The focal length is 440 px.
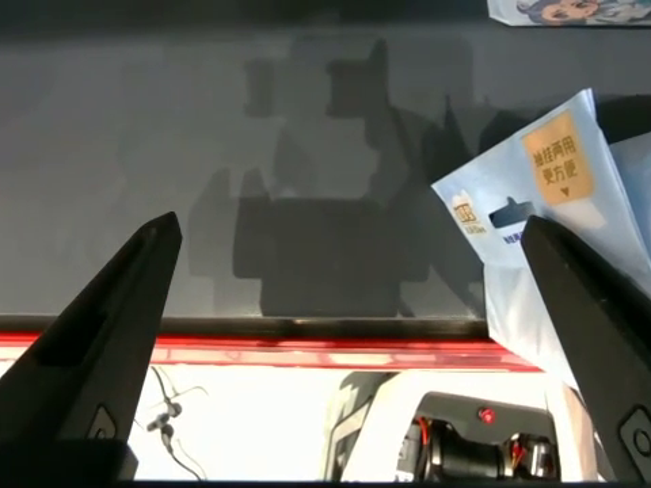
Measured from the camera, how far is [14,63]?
0.207 m

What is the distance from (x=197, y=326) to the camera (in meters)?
0.198

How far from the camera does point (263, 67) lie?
0.204 metres

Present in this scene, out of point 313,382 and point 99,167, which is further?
point 313,382

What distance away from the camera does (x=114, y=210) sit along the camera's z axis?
0.201 metres

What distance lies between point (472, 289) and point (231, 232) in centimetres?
11.0

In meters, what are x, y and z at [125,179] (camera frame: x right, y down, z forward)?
(-0.092, -0.029, 0.202)

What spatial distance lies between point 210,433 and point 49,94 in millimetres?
1137

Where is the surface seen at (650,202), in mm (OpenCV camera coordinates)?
(71, -9, 98)

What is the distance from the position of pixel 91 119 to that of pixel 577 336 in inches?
8.29

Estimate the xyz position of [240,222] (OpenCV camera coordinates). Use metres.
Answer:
(-0.039, -0.009, 0.200)

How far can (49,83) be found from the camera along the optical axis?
8.11 inches

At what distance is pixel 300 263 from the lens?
0.199 meters

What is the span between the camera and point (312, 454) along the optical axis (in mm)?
1171

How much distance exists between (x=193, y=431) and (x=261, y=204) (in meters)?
1.145

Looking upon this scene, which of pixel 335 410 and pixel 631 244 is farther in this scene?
pixel 335 410

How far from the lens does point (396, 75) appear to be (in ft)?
0.662

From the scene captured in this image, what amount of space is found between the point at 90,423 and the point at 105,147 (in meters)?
0.159

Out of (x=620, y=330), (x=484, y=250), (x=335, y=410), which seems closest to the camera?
(x=620, y=330)

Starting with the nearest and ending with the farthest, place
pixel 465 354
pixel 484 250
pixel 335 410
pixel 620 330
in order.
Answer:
pixel 620 330, pixel 484 250, pixel 465 354, pixel 335 410

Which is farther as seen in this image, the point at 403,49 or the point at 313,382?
the point at 313,382

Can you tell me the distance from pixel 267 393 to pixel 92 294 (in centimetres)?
114.6

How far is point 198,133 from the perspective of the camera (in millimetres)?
203
